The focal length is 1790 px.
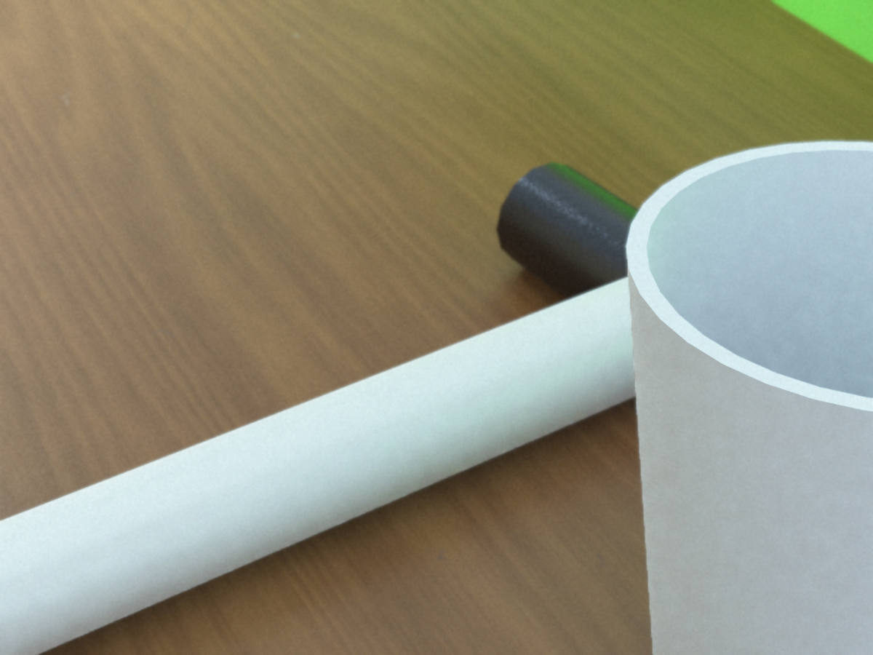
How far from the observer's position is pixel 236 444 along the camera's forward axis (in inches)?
13.44

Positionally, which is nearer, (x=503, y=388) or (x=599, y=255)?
(x=503, y=388)

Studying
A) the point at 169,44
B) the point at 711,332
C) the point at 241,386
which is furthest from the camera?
the point at 169,44

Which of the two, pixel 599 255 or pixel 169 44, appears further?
pixel 169 44

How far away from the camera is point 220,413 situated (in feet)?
1.29

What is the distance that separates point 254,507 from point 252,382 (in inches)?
2.80

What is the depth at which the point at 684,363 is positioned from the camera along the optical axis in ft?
0.81

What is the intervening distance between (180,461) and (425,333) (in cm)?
9.8

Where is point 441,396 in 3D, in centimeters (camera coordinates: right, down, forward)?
(0.1, 1.4, 35.8)

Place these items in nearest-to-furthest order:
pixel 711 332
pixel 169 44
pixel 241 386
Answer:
pixel 711 332 < pixel 241 386 < pixel 169 44

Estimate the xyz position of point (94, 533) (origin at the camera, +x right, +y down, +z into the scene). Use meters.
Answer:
(-0.061, 0.037, 0.322)

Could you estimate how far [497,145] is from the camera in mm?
499

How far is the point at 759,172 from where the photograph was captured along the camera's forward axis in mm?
291

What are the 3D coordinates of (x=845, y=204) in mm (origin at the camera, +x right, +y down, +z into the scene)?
(68, -20, 297)

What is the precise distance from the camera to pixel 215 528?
1.087 ft

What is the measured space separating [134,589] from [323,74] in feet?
0.81

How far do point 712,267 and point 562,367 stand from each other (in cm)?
8.2

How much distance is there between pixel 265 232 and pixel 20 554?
0.16 metres

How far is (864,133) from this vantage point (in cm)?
50.7

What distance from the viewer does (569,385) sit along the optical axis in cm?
37.2

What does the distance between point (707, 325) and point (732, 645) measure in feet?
0.18

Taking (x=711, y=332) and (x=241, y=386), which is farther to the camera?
(x=241, y=386)

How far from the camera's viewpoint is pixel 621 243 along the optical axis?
406mm
